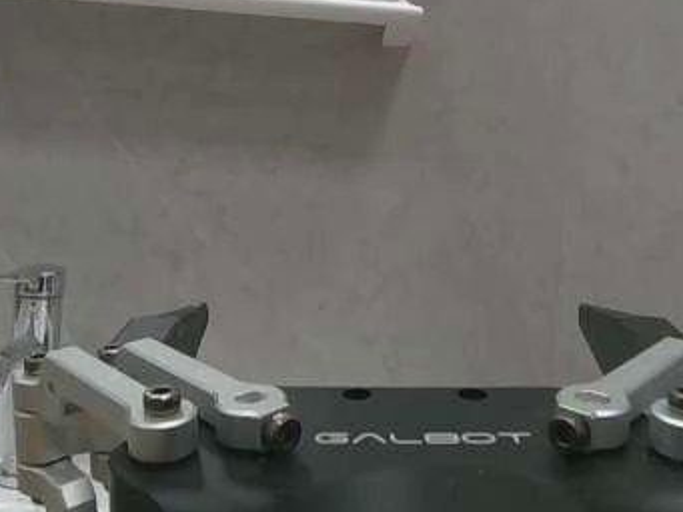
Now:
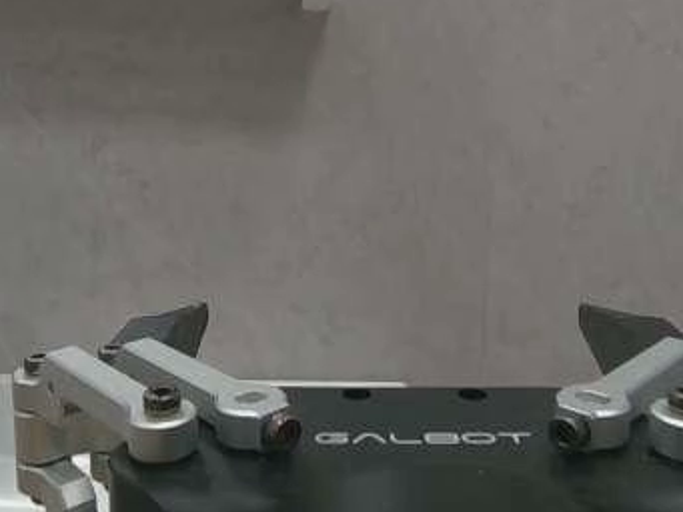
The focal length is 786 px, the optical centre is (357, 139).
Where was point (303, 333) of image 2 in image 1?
[371, 362]
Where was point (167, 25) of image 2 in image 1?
[251, 55]
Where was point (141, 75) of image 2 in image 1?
[224, 103]
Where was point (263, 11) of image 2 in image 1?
[344, 44]
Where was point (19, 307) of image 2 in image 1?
[100, 322]
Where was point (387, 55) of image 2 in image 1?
[465, 91]
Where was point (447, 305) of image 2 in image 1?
[515, 342]
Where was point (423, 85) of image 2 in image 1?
[500, 122]
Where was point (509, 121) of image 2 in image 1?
[585, 161]
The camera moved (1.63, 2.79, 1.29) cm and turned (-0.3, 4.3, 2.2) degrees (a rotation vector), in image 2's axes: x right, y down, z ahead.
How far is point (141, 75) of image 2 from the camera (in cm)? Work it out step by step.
Match in image 1: (224, 103)
Lens distortion: small
Corrected for the turn = (224, 103) rotated by (0.3, -4.3, -2.2) degrees = (161, 105)
Disparity in y = 105 - 75 = 30 px
Pixels from centre = 105 - 139 = -34 px
Depth = (focal length * move down - pixels from centre * move ahead) / disparity = (786 * 2.79 - (-34) * 1.29) / 30 = (2192.94 - (-43.86)) / 30 = 2236.8 / 30 = 74.6 cm
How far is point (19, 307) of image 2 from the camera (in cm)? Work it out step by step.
Match in image 1: (100, 322)
Lens distortion: small
Corrected for the turn = (100, 322) rotated by (0.3, -4.3, -2.2) degrees = (41, 334)
Disparity in y = 334 - 307 = 27 px
Pixels from centre = 334 - 139 = 195 px
Depth = (focal length * move down - pixels from centre * move ahead) / disparity = (786 * 2.79 - 195 * 1.29) / 27 = (2192.94 - 251.55) / 27 = 1941.39 / 27 = 71.9 cm
